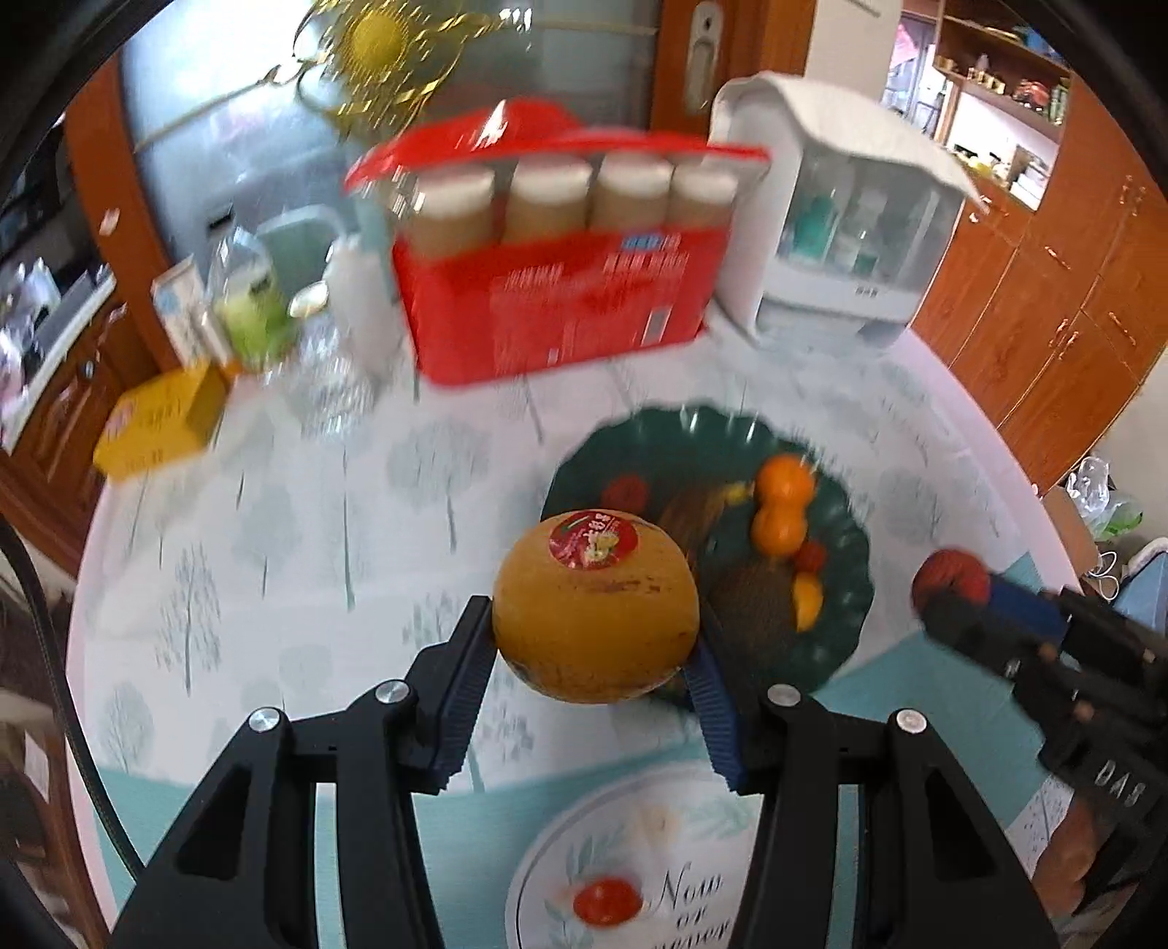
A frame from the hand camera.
(1) What is the true 3D distance from the white plastic cabinet at (840,241) to the white round mat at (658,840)?
A) 0.378 m
B) 0.540 m
C) 1.100 m
D) 0.771 m
Solution: B
(2) Please work out how wide the large orange is.
A) 0.049 m
B) 0.153 m
C) 0.087 m
D) 0.269 m
Solution: A
(3) How long would a straight line from the dark green plate at (851,585) to the large orange at (593,606) be?
A) 0.270 m
B) 0.536 m
C) 0.754 m
D) 0.381 m
Solution: A
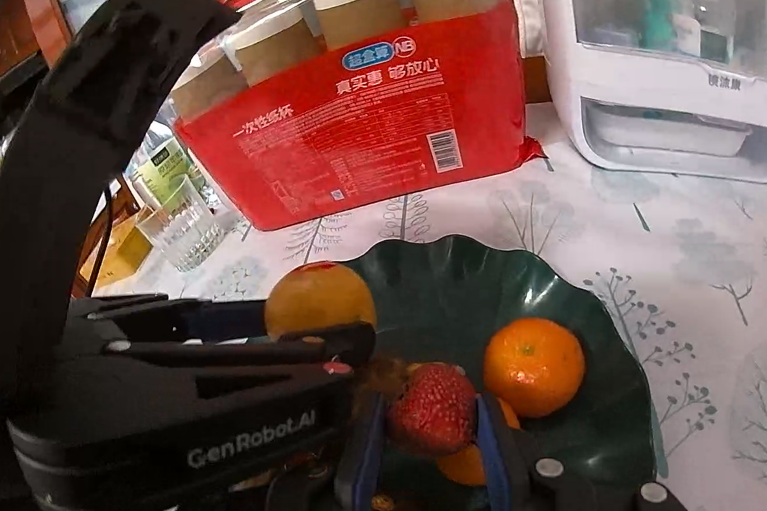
(4) Please work out how wide the red fruit is.
A) 0.048 m
B) 0.008 m
C) 0.027 m
D) 0.015 m
Solution: C
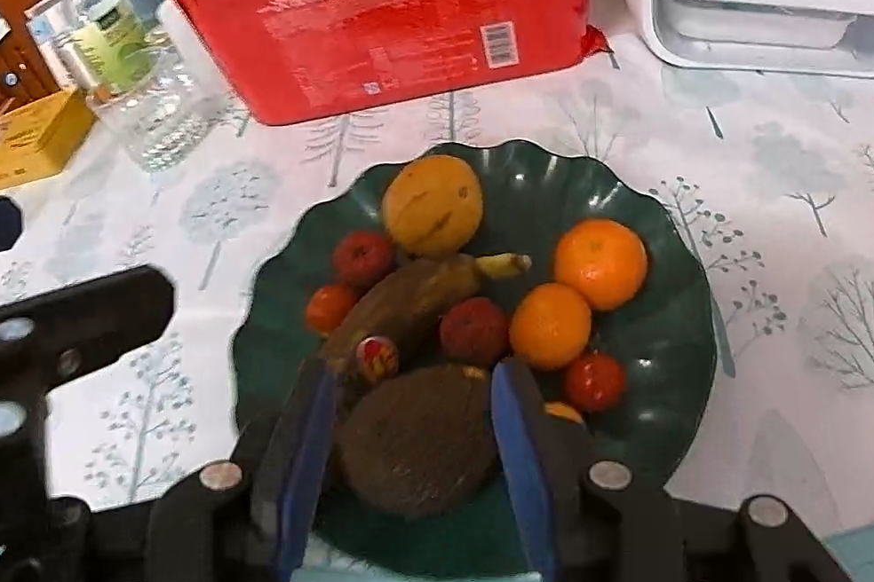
(5) Please work out how wide the yellow round fruit at (432,205) is.
A) 0.058 m
B) 0.040 m
Solution: A
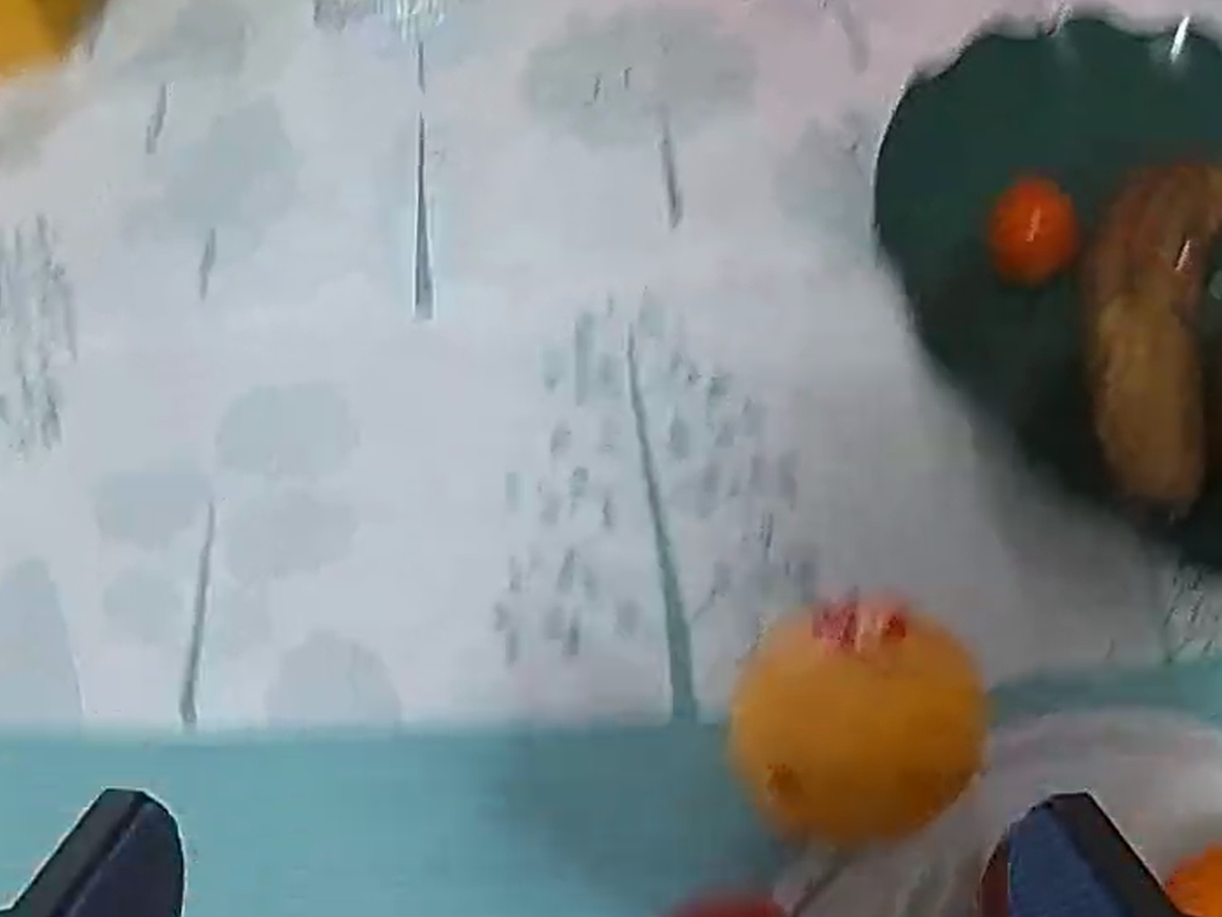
(6) Please work out how wide the large yellow-orange fruit is.
A) 0.026 m
B) 0.110 m
C) 0.053 m
D) 0.227 m
Solution: C
